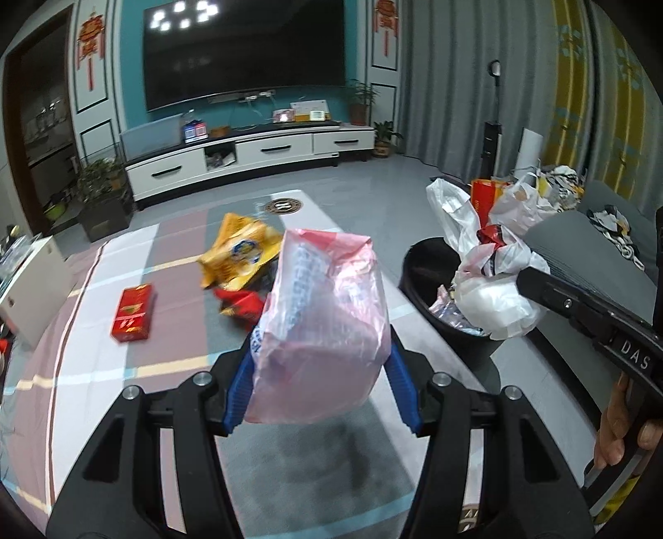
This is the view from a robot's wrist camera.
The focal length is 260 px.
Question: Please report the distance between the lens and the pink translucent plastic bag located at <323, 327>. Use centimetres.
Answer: 8.4 cm.

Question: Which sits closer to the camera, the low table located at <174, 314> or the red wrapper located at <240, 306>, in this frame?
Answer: The red wrapper.

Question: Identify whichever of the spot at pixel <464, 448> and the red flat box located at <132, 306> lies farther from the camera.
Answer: The red flat box located at <132, 306>.

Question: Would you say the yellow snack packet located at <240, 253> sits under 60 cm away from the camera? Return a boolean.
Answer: True

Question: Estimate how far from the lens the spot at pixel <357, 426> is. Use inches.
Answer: 8.0 in.

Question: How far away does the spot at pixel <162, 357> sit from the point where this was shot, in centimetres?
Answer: 25.1 cm.

